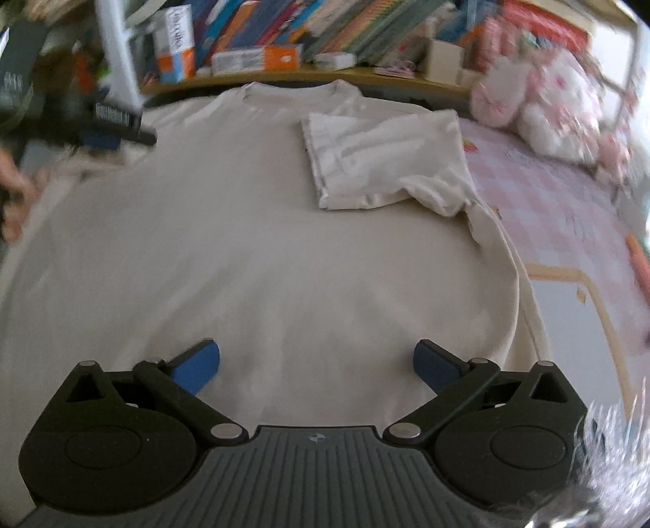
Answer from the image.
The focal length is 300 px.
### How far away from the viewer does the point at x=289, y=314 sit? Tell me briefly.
Roughly 166mm from the viewpoint.

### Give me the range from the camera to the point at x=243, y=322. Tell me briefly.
Depth: 162mm.

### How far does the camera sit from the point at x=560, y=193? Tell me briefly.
Close to 265mm.

